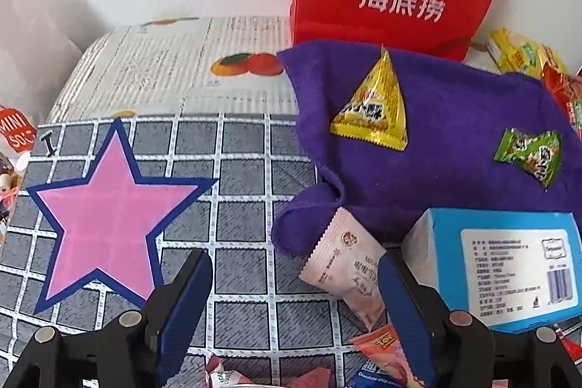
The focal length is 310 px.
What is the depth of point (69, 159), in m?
0.244
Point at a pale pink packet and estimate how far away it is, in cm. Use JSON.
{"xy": [347, 271], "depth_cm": 18.3}
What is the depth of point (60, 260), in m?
0.197
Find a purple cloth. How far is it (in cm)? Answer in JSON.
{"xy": [444, 138], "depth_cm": 29.3}
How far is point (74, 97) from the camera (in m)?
0.297
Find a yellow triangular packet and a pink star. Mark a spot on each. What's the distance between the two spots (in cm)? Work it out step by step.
Yellow triangular packet: pixel (375, 107), depth ≈ 26.0 cm
Pink star: pixel (112, 214), depth ≈ 22.5 cm
Difference across the image ≈ 23.6 cm
Depth difference = 26.0 − 22.5 = 3.5 cm
Straight-line distance = √(difference across the image² + depth difference²) = √(23.6² + 3.5²) = 23.9 cm
